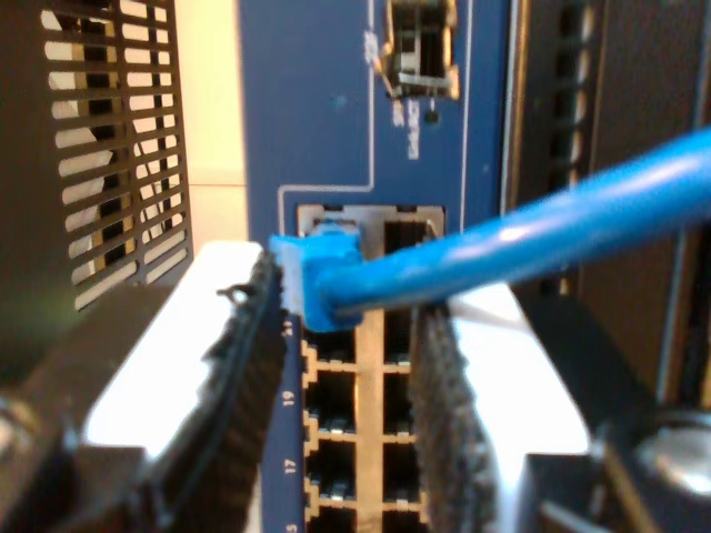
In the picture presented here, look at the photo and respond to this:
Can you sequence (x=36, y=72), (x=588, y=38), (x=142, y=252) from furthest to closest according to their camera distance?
(x=142, y=252), (x=36, y=72), (x=588, y=38)

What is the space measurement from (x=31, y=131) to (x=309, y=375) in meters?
0.252

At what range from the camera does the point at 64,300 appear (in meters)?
0.367

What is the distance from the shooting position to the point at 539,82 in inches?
4.41

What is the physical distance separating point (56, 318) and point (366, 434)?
0.270 metres

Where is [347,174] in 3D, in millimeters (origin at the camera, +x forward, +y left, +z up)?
(126, 3, 17)

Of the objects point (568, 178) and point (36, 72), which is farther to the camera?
point (36, 72)

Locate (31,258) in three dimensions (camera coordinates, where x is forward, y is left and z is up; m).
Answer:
(0.336, 0.163, 0.003)

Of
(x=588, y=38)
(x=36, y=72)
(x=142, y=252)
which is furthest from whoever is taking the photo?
(x=142, y=252)

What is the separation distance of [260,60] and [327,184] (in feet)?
0.082

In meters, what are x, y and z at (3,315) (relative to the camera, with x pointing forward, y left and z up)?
(0.316, 0.167, -0.024)

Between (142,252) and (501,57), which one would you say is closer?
(501,57)

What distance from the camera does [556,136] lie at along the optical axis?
4.49 inches

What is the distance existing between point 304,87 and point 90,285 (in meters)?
0.312

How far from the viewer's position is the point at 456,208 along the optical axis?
125 mm

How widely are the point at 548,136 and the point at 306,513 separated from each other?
0.097 m

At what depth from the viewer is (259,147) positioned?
0.126 metres

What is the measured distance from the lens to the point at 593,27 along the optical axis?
10.9cm

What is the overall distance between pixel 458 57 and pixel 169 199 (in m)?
0.421

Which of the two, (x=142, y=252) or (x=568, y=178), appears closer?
(x=568, y=178)

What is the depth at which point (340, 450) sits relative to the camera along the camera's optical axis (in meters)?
0.150

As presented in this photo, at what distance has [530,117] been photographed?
114 millimetres

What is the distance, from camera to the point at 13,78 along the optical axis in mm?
311
